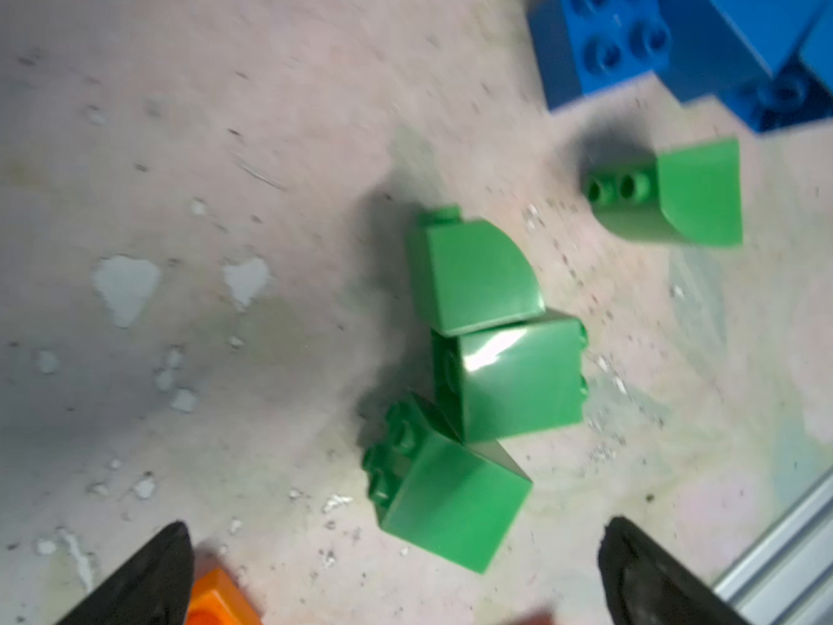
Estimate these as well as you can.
To grasp the square green brick near (x=450, y=491), the gripper must open about 0.032m.
Going straight from the square green brick near (x=450, y=491) to the orange lego near (x=220, y=611) covers 0.085m.
The real-world length of the square green brick near (x=450, y=491) comes to approximately 0.049m.
